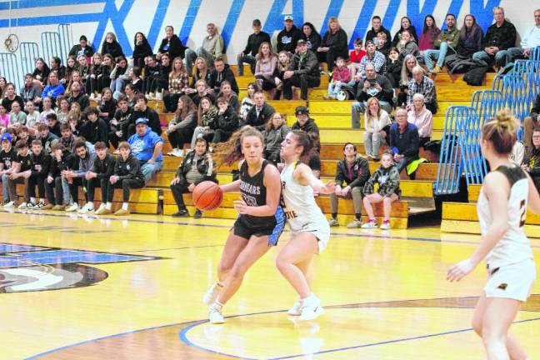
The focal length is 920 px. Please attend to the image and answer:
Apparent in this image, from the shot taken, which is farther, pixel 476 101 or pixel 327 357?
pixel 476 101

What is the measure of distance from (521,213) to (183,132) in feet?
42.7

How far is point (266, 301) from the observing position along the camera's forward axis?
23.1 ft

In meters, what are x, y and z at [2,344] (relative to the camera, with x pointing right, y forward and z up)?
(-1.56, 5.34, -0.96)

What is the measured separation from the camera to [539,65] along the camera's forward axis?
1474 centimetres

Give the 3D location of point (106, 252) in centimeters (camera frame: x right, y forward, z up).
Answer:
(-181, 1015, -80)

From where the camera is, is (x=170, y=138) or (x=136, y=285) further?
(x=170, y=138)

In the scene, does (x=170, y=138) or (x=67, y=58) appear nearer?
(x=170, y=138)

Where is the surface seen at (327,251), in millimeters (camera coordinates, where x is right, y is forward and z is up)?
(659, 10422, -811)

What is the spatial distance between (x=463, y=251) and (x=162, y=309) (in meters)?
4.91

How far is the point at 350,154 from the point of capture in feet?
43.8

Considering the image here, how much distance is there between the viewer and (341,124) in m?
16.7

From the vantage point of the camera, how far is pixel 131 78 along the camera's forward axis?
1958 cm

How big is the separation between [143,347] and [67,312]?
4.35 feet

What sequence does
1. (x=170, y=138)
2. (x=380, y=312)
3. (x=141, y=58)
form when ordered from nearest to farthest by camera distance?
(x=380, y=312), (x=170, y=138), (x=141, y=58)

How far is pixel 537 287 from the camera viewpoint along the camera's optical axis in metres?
7.63

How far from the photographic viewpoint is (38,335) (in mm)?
5625

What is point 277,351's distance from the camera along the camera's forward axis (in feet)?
17.1

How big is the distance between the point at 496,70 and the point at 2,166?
9665 mm

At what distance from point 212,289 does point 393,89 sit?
991 cm

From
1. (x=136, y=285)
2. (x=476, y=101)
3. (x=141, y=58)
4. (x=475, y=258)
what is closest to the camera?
(x=475, y=258)

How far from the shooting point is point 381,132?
1426cm

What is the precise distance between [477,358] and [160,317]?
229 cm
